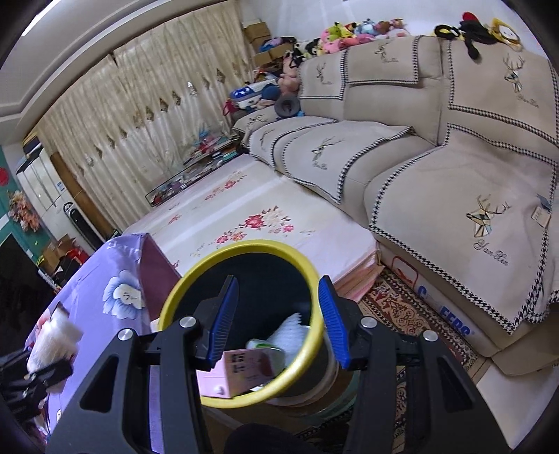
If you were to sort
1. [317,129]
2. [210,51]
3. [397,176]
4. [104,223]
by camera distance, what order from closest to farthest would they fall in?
[397,176] < [317,129] < [210,51] < [104,223]

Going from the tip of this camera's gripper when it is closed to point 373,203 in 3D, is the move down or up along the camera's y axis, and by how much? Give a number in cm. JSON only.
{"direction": "up", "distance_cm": 12.3}

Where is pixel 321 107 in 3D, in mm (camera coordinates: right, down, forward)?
(360, -986, 1521)

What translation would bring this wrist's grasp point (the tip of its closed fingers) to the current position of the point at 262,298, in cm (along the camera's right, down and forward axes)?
(-2.6, 8.4, 22.5)

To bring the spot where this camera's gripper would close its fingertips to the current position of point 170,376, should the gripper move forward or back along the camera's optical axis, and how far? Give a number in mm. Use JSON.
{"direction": "back", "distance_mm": 82}

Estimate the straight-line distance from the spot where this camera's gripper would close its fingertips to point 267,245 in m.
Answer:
0.170

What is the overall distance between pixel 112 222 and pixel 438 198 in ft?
10.959

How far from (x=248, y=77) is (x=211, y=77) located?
1.579 ft

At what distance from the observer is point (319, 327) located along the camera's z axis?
18.5cm

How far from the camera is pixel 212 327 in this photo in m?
0.077

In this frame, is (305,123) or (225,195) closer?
(305,123)

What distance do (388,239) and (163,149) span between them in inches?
107.04

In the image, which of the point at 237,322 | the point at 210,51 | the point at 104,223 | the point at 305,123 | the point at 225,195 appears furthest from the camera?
the point at 104,223

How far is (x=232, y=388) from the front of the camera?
0.520 feet

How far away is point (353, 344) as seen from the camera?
6.7 centimetres

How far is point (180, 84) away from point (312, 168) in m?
2.230

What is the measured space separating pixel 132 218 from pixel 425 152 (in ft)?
10.418

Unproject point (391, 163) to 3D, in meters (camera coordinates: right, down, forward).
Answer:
(0.449, -0.257, 0.729)

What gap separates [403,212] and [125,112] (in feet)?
9.639

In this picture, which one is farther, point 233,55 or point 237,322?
point 233,55

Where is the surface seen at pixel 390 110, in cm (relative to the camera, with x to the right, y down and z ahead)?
(62.8, -65.4, 93.9)

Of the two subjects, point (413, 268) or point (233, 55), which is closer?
point (413, 268)

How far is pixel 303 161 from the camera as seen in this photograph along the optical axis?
1063 millimetres

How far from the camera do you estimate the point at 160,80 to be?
1.851m

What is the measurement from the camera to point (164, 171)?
8.154 ft

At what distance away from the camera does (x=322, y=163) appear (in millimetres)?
922

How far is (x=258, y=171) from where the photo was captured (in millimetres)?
1761
